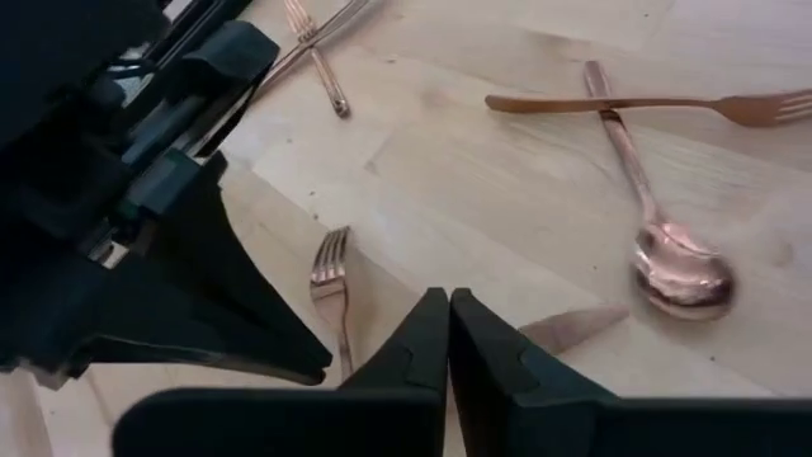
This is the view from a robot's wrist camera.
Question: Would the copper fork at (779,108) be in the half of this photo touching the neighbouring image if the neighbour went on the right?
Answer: yes

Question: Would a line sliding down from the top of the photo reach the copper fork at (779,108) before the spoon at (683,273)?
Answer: yes

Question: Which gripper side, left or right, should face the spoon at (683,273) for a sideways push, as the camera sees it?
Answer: right

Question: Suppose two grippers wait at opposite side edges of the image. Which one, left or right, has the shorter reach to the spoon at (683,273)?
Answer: right

